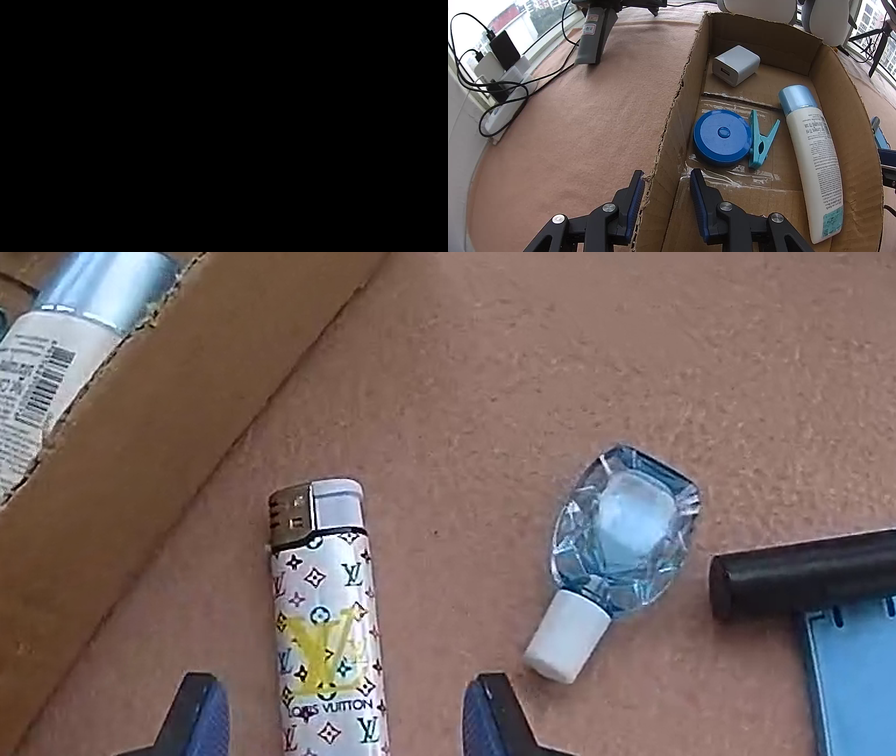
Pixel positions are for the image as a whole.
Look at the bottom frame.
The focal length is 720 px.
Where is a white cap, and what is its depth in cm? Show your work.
Pixel: (569, 637)
Edges: (546, 677), (587, 598)
Size in the image = sqrt((587 - 546)^2 + (677 - 598)^2) = 89 px
Real size: about 1.9 cm
Depth = focal length * real size / size in the image = 720 * 1.9 / 89 = 15.4 cm
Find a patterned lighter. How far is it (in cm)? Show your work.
Pixel: (336, 667)
Edges: (277, 662), (380, 652)
Size in the image = sqrt((380 - 277)^2 + (662 - 652)^2) = 103 px
Real size: about 2.3 cm
Depth = focal length * real size / size in the image = 720 * 2.3 / 103 = 16.1 cm
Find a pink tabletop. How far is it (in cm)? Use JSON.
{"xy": [748, 306], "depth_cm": 18.7}
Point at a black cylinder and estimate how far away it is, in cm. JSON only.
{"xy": [812, 573], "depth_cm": 13.6}
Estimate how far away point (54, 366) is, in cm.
16.7
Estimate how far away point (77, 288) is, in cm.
17.6
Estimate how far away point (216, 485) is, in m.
0.187
